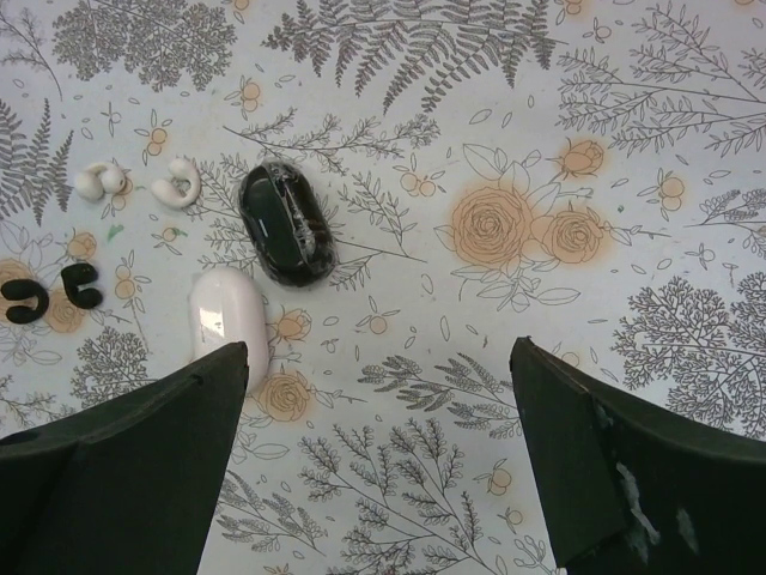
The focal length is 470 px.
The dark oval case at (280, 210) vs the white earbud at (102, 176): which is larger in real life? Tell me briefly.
The dark oval case, I'd say.

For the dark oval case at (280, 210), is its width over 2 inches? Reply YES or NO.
NO

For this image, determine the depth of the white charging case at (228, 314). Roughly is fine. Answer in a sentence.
I'd say 9 inches.

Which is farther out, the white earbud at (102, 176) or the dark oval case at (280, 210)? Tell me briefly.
Looks like the white earbud.

